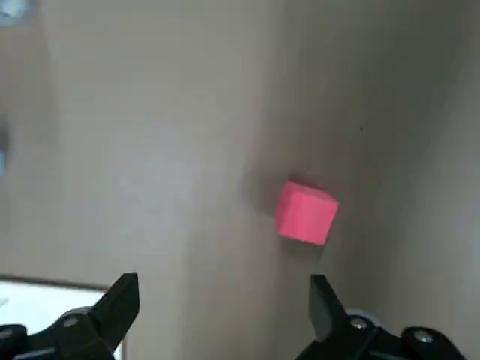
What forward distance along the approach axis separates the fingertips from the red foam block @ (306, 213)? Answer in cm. 20.3cm
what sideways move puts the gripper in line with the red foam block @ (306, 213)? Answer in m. right by 0.085m
